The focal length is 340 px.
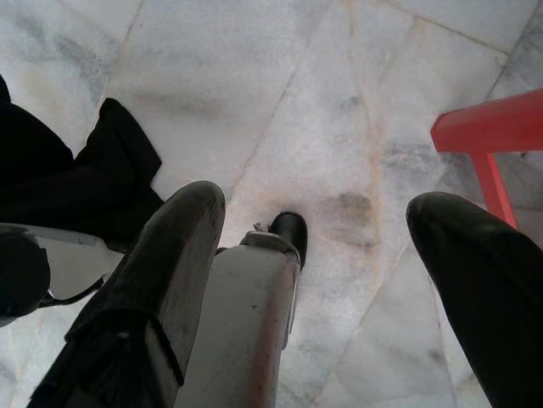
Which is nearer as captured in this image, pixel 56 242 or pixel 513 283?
pixel 513 283

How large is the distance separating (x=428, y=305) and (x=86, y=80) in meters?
0.768

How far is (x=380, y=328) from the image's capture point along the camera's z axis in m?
0.631

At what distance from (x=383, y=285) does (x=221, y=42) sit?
0.529m

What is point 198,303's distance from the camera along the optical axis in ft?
0.261

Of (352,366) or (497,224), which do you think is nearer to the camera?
(497,224)

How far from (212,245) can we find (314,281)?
568 mm

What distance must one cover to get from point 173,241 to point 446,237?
6.3 cm

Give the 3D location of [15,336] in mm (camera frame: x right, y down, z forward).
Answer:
(-553, 291, 742)

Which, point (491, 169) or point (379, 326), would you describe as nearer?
point (491, 169)

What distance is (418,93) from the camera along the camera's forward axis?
1.898ft

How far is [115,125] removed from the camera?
0.654 m

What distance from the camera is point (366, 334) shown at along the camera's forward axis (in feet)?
2.086

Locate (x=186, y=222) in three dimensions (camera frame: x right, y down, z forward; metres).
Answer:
(-0.019, 0.005, 0.076)

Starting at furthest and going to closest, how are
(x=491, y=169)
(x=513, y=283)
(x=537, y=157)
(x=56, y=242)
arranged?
(x=537, y=157), (x=491, y=169), (x=56, y=242), (x=513, y=283)

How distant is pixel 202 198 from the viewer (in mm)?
91

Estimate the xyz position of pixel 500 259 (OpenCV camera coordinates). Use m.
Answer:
(0.044, 0.011, 0.065)

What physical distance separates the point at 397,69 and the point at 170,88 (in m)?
0.407

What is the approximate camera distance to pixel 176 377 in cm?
6.7

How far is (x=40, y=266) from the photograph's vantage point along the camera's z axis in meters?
0.330

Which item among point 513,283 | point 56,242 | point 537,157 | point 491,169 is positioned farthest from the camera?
point 537,157

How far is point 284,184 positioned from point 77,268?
355mm

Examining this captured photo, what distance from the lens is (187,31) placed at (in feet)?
2.034
